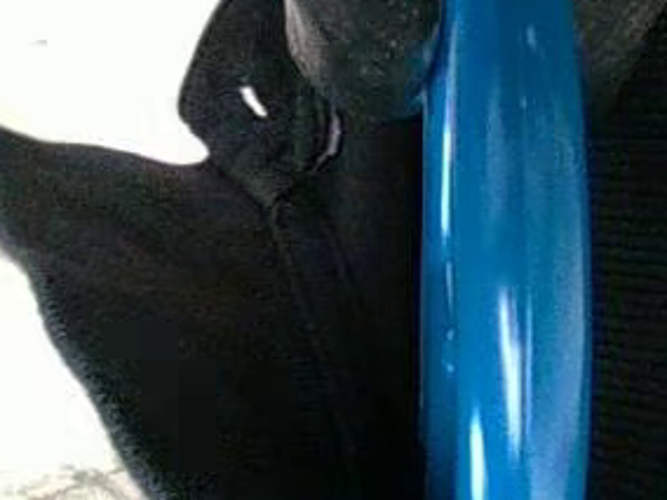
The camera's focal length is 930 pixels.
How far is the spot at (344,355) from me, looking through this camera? 0.099 m.
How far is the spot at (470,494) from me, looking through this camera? 0.065 m.
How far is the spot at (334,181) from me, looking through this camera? 0.109 m.
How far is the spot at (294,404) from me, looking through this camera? 0.092 m.
